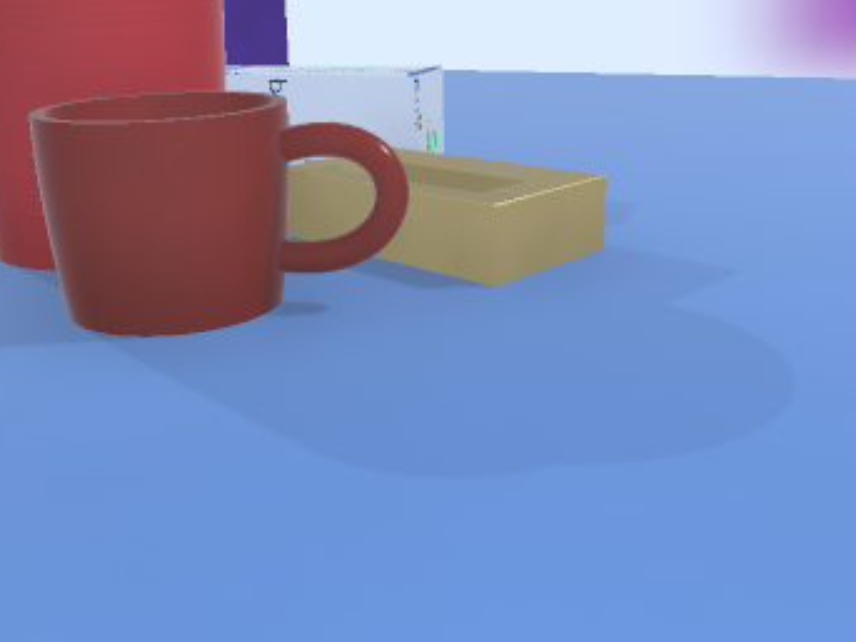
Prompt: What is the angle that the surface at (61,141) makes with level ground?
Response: 89°.

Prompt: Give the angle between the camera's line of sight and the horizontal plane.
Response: 19°.

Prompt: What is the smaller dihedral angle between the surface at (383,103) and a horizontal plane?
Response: 90°.

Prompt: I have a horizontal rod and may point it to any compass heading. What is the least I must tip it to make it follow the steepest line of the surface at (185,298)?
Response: 83°.

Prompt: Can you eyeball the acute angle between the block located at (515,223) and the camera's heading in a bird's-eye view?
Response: 46°.

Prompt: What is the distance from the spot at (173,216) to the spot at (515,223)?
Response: 0.109 m.

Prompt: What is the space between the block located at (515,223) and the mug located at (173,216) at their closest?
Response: 0.030 m.

